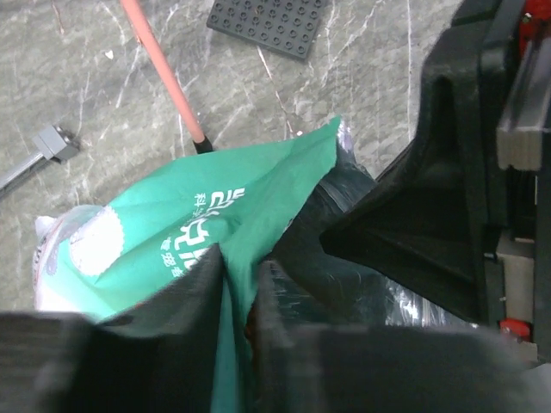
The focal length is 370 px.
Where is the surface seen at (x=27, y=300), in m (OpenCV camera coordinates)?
(-0.298, 0.114, 0.428)

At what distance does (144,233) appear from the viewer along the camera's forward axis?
0.189m

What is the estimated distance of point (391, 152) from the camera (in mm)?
476

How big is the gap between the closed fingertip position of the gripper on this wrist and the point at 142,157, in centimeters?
34.6

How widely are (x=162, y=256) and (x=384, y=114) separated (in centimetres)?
39.1

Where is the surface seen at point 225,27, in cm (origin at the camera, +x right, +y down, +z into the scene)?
(-6.1, -21.9, 45.0)

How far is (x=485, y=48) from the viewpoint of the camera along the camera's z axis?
80 mm

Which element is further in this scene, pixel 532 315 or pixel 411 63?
pixel 411 63

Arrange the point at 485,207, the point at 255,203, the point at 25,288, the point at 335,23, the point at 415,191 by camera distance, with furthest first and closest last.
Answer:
the point at 335,23 > the point at 25,288 > the point at 255,203 > the point at 415,191 > the point at 485,207

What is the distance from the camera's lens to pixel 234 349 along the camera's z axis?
0.113 m

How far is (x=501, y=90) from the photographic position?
0.081 meters

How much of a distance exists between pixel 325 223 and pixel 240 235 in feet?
0.208

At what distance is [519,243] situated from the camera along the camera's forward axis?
0.100m

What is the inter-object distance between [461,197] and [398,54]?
422 mm

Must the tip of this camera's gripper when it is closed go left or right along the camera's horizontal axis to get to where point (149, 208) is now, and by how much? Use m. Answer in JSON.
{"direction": "left", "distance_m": 0.053}

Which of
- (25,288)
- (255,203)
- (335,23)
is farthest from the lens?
(335,23)

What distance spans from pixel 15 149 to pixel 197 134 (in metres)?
0.232

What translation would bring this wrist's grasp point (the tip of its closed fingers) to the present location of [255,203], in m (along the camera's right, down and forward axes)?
(0.005, -0.020, 0.006)

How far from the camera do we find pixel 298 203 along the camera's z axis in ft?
0.448

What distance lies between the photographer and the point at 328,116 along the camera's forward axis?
0.472 metres

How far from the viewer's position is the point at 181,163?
0.191 m

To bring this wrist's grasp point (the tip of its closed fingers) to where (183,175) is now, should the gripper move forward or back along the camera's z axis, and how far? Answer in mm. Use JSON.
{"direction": "forward", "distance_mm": 41}

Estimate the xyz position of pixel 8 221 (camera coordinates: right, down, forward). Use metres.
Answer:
(-0.326, 0.018, 0.433)

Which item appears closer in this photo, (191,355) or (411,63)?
(191,355)

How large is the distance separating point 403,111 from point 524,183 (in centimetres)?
40.5

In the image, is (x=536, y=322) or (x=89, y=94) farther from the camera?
(x=89, y=94)

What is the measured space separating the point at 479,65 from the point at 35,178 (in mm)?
492
